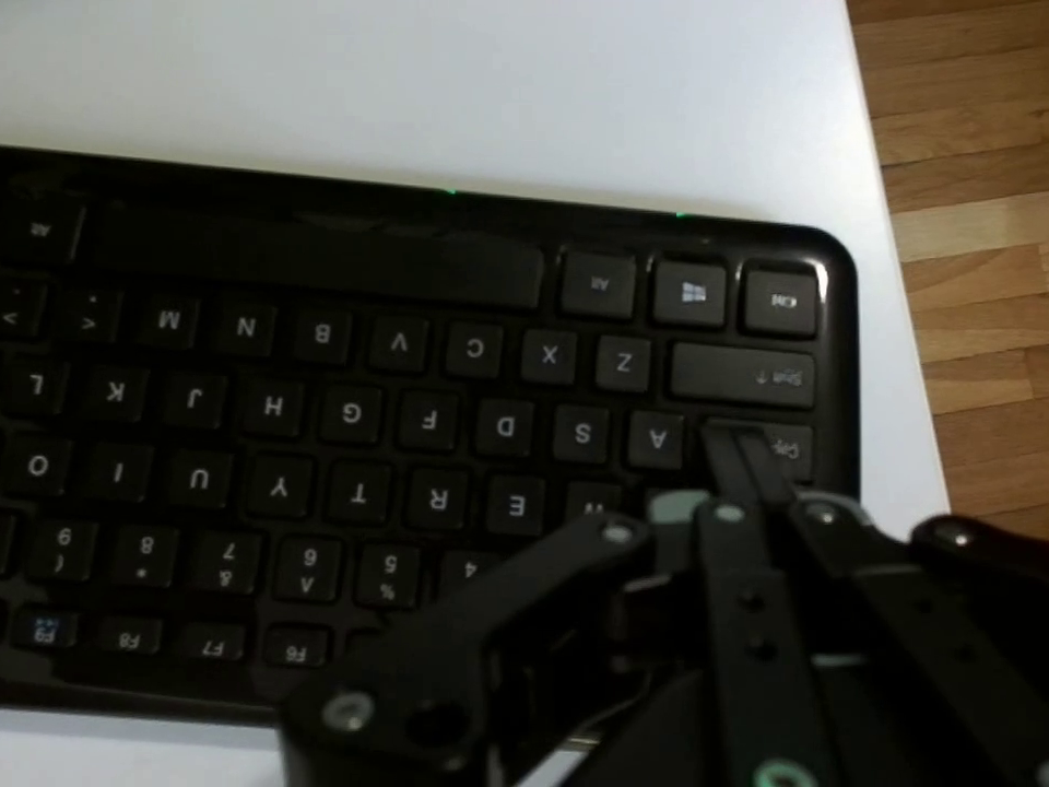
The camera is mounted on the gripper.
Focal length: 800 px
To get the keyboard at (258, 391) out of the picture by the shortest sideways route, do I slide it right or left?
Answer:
Left
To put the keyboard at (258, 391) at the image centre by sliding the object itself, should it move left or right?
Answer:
Right
